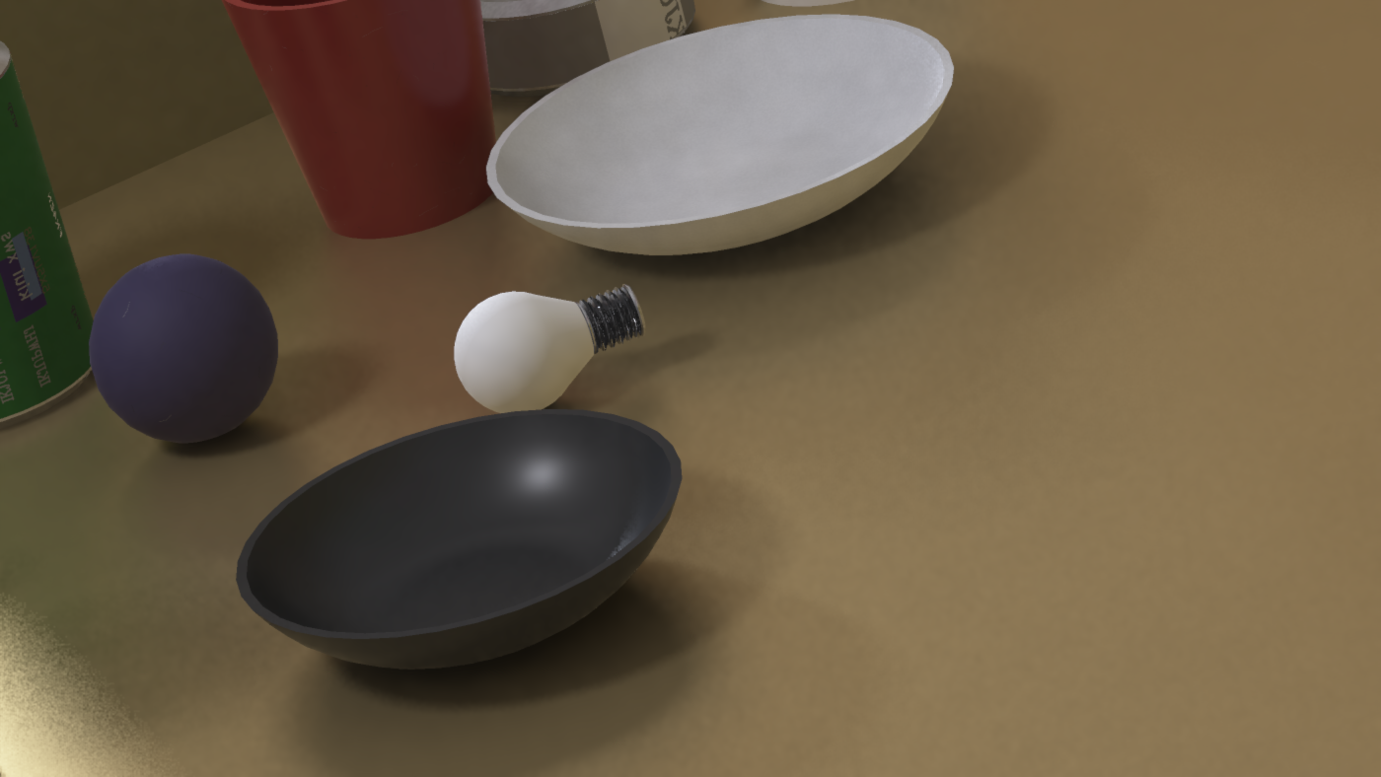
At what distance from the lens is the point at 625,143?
181.1 cm

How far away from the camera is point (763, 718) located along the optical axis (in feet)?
4.833

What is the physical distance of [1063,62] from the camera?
1.813 metres

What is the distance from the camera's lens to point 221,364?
1.677 m

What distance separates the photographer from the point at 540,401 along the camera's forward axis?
1.659 m

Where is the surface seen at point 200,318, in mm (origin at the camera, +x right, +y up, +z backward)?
(-145, 21, -1675)

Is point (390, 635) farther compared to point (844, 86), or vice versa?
point (844, 86)

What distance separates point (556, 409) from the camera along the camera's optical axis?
1.602 metres

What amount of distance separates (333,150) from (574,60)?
115 millimetres

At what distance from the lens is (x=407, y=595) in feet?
5.168

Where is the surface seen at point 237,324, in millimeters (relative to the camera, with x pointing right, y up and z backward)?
(-135, 19, -1680)

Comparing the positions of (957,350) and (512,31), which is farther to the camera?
(512,31)

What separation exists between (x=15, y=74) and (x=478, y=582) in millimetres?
268

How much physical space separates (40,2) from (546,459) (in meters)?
0.359

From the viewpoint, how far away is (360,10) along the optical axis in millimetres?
1766

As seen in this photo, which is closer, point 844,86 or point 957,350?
point 957,350

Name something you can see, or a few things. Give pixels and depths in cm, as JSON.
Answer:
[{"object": "bulb", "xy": [538, 344], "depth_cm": 165.1}]

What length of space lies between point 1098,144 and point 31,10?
37.1 centimetres
